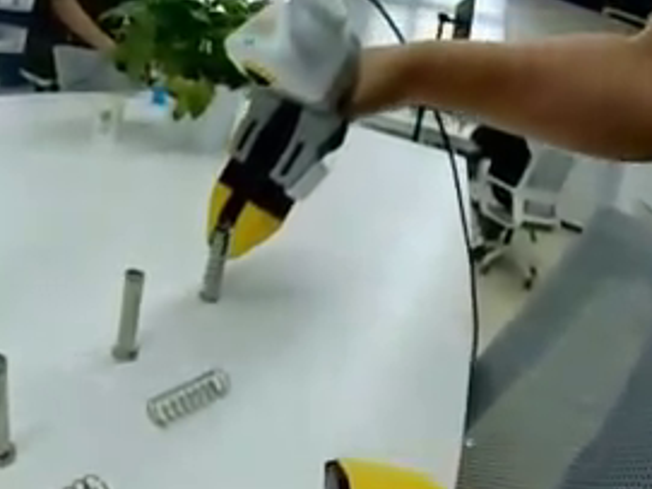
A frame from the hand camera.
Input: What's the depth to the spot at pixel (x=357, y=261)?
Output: I'd estimate 22.1 in.
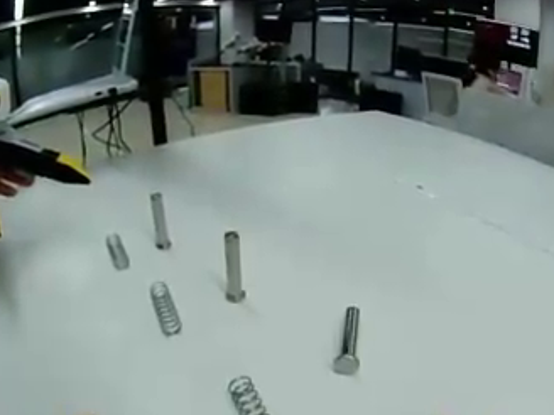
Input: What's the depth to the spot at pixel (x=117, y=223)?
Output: I'd estimate 16.4 in.
